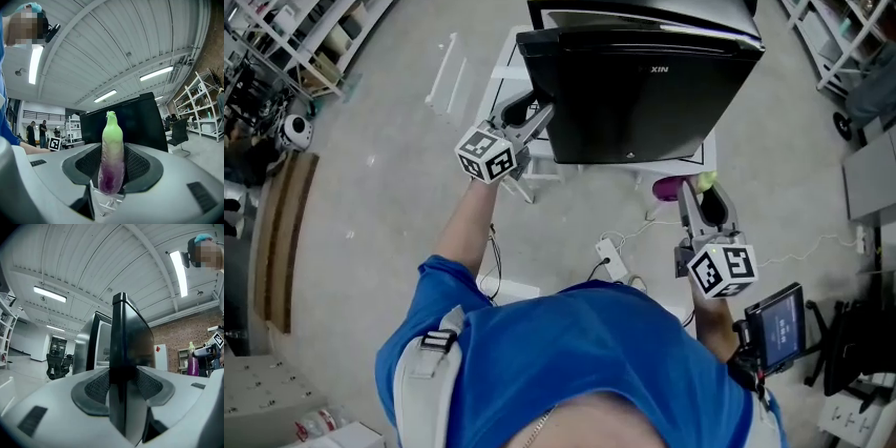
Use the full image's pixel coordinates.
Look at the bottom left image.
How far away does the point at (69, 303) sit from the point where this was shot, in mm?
The depth is 2249mm.

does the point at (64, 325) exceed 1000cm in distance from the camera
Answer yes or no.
No

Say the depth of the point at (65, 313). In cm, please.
The depth is 283.8cm.

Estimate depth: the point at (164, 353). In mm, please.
About 1619mm.

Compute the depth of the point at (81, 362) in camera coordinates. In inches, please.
About 8.2in.

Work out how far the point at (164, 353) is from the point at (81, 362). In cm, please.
Estimated: 226.9cm.

